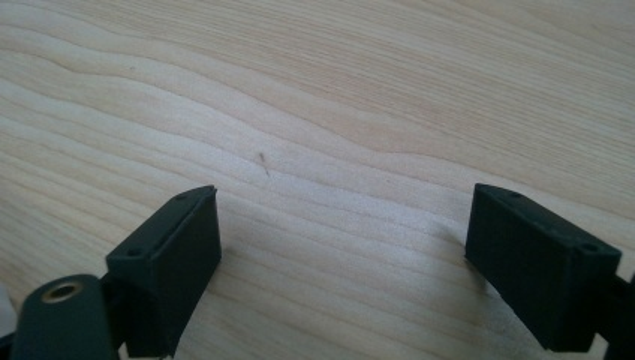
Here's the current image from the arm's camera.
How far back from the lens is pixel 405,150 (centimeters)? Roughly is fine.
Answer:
approx. 12 cm
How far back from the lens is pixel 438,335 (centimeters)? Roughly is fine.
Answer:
approx. 10 cm
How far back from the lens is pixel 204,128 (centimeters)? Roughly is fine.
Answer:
approx. 13 cm
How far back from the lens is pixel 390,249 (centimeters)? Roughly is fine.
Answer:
approx. 11 cm
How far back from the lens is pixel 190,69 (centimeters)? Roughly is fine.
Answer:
approx. 14 cm
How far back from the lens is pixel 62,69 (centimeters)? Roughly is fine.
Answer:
approx. 14 cm
